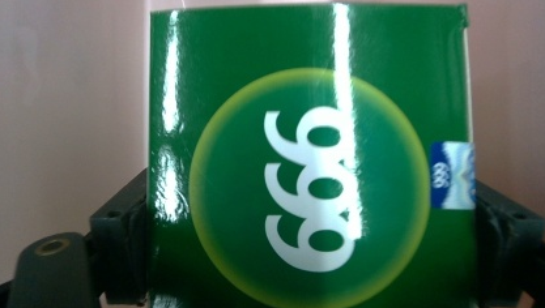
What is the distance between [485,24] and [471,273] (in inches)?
8.47

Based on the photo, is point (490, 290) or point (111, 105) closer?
point (490, 290)

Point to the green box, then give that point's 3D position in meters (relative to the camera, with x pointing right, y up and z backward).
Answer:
[309,161], at (0.008, -0.002, -0.065)

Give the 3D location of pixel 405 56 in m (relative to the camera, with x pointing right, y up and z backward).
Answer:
(0.031, 0.022, -0.065)

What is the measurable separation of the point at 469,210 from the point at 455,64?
0.03 meters

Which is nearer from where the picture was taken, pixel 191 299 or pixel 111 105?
pixel 191 299

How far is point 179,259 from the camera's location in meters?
0.07

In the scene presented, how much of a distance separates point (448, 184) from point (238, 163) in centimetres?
4.9

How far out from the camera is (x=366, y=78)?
6.5cm

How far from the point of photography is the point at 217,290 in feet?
0.22

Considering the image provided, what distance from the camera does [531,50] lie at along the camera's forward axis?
20.7 cm

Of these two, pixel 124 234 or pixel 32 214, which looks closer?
pixel 124 234

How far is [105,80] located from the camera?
19.4cm

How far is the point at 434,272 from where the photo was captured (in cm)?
6.6

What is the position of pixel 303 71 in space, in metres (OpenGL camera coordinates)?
(0.007, 0.019, -0.065)

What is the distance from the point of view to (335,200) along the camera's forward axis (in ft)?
0.21

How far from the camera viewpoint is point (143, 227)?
0.07 metres

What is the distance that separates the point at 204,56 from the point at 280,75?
1.8 centimetres
